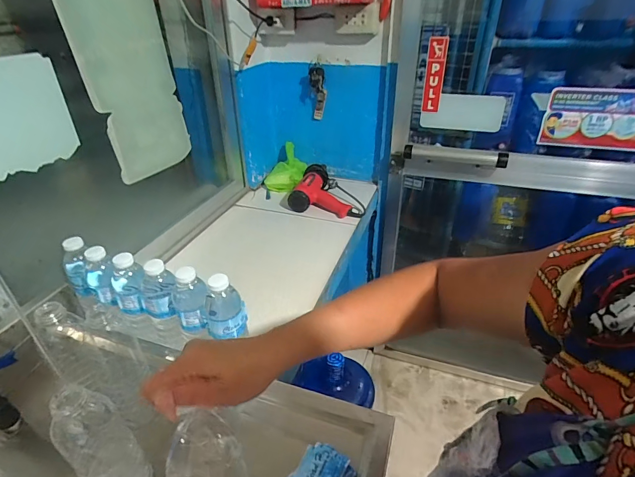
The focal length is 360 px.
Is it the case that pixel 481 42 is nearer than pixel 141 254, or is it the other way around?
pixel 141 254

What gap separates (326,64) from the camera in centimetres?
115.1

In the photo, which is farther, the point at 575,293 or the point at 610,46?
the point at 610,46

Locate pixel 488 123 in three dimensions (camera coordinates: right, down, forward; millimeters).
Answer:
(503, -337, 1064)

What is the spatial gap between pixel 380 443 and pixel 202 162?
42.37 inches

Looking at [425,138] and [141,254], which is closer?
[141,254]

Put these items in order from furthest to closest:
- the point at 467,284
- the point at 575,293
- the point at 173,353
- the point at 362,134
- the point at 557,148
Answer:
1. the point at 362,134
2. the point at 557,148
3. the point at 173,353
4. the point at 467,284
5. the point at 575,293

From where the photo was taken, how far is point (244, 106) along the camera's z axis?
1.16 metres

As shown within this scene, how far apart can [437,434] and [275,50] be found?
1.52 meters

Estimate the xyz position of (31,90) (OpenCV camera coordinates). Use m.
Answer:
(-0.469, -0.242, 0.594)

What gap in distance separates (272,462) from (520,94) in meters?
1.93

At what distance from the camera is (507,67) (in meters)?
1.73

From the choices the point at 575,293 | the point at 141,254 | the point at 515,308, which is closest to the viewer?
the point at 575,293

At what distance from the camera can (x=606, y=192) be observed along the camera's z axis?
105.3 cm

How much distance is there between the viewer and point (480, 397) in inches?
60.39

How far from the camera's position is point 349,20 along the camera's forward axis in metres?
1.02

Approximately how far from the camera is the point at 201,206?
109.5cm

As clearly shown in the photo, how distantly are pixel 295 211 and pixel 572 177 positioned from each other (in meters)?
0.82

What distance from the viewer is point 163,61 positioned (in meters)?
0.85

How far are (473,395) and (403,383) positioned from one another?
292mm

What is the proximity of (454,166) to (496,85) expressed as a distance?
3.013 ft

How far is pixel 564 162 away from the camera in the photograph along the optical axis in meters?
1.04

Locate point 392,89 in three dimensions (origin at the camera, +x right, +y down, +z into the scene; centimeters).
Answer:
(23.1, -46.1, 111.8)
